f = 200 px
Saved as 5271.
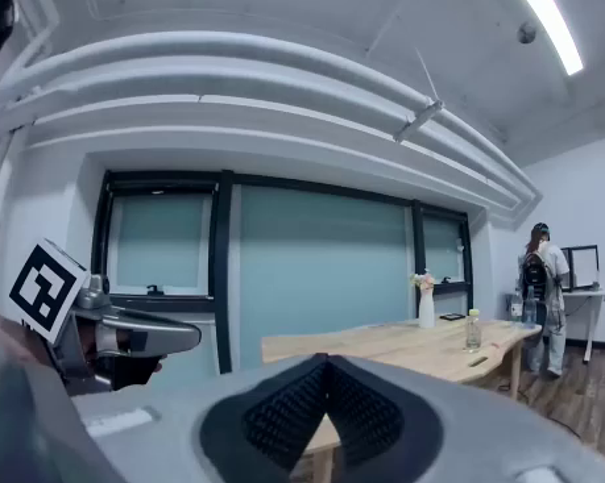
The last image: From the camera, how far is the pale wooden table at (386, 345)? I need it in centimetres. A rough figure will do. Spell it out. Seventy-nine centimetres.
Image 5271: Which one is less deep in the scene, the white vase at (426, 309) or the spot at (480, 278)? The white vase at (426, 309).
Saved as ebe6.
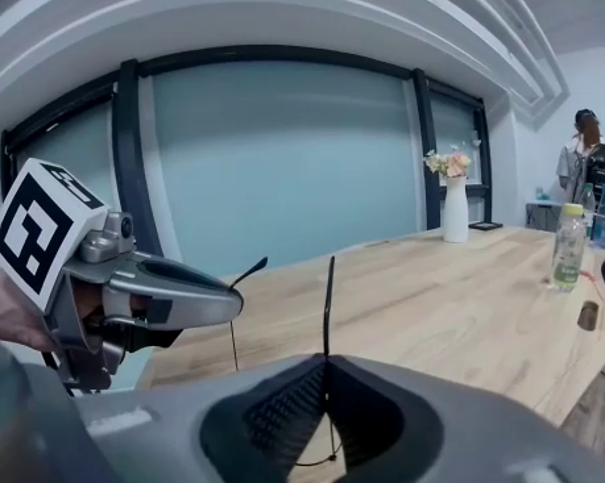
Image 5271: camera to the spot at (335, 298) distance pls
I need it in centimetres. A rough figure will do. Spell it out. One hundred fifty-one centimetres.
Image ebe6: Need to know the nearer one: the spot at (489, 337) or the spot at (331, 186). The spot at (489, 337).
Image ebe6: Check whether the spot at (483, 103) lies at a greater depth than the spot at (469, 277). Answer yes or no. Yes.
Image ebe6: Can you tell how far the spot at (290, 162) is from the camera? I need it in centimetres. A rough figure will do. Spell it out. One hundred one centimetres.
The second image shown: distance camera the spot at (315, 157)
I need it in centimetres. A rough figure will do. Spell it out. One hundred four centimetres.
